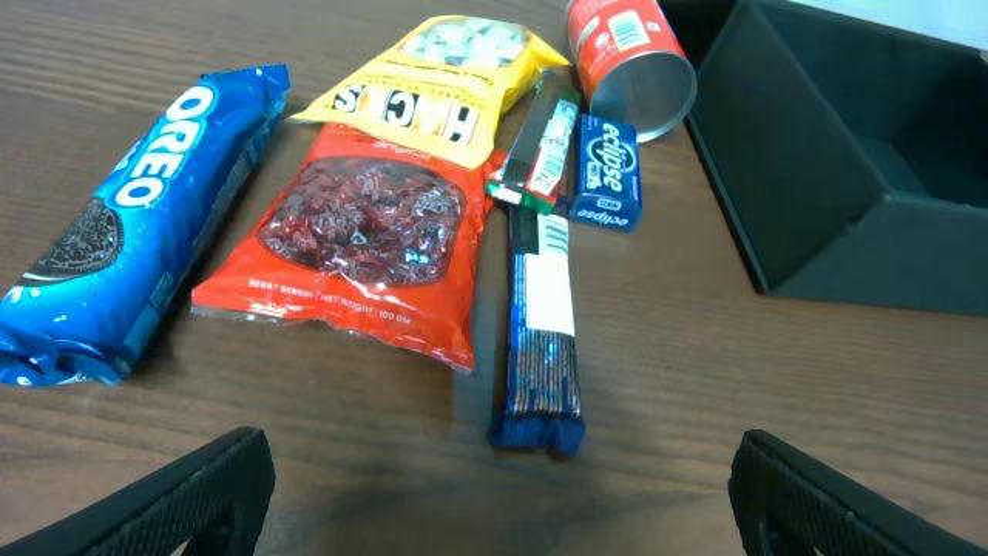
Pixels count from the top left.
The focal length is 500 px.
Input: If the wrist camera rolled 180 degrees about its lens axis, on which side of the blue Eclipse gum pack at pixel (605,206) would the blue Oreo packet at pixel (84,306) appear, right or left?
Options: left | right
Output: right
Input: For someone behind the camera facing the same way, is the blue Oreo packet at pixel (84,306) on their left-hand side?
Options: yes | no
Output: yes
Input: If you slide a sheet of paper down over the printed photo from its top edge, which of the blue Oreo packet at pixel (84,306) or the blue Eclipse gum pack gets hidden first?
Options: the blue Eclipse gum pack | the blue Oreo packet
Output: the blue Eclipse gum pack
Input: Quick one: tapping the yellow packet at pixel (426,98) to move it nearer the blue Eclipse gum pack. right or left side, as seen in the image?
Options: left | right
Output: left
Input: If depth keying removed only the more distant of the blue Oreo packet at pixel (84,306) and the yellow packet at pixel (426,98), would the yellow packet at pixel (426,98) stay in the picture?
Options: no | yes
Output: no
